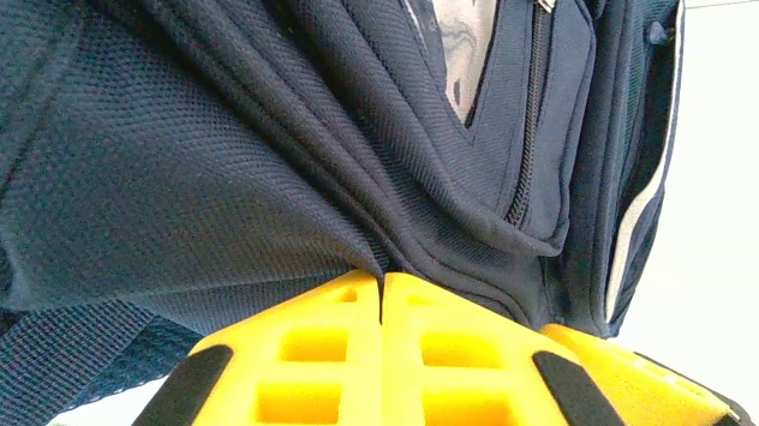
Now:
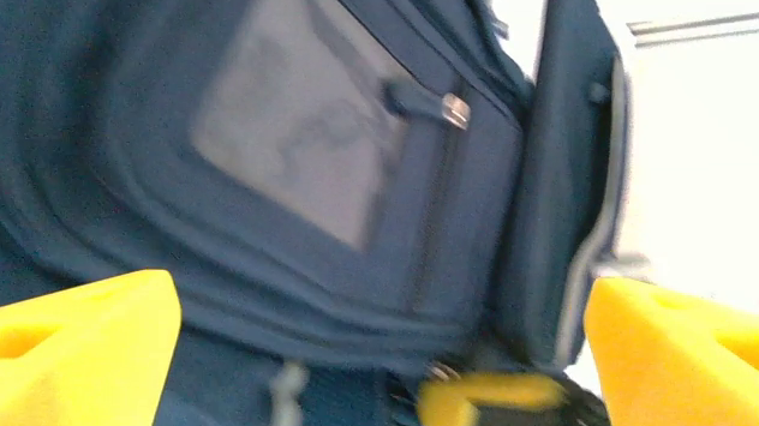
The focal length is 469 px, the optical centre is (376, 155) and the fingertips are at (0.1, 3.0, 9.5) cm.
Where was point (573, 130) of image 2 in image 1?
[633, 68]
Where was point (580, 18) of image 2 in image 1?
out of view
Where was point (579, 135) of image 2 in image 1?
[636, 77]
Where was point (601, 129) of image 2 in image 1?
[650, 80]
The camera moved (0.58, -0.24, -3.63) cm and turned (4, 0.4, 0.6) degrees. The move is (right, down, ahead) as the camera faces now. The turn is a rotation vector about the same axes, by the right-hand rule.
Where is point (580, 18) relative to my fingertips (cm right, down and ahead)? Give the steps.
Same point in image 1: out of view, so can't triangulate
Depth by eye ~ 29.4 cm
Right of the camera = (x - centre x) * depth / focal length = (580 - 376) * 29.4 / 469 = 12.8 cm
Down from the camera = (y - centre y) * depth / focal length = (18 - 155) * 29.4 / 469 = -8.6 cm
From the fingertips = (right, down, depth) - fingertips = (12.8, -8.6, 29.4) - (0.1, 3.0, 9.5) = (12.7, -11.6, 19.9) cm
Between the fingers? no
